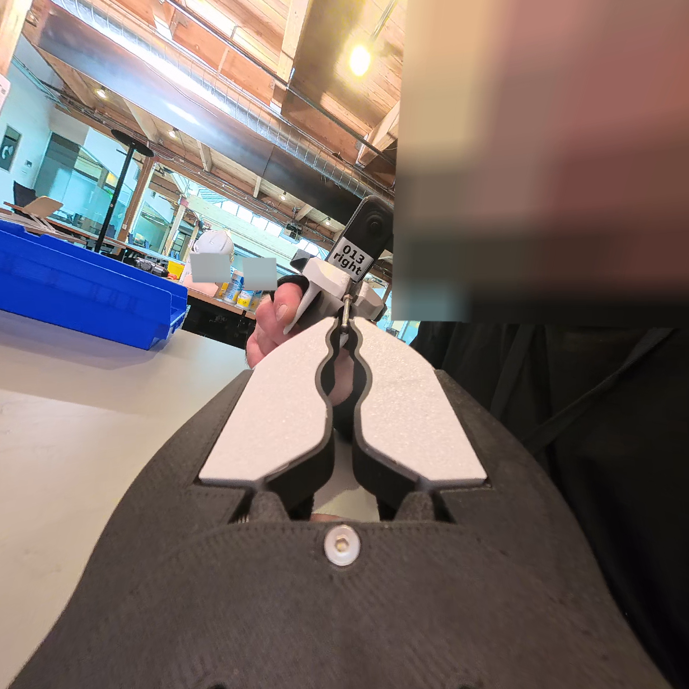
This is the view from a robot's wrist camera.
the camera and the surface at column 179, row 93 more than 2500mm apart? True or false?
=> true
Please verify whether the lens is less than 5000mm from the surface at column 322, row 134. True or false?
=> true
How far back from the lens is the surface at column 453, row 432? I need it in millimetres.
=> 73mm
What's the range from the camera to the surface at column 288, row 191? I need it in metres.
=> 4.235m
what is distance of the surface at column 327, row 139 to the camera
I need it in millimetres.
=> 3904mm
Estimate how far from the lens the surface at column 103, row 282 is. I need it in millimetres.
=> 411mm
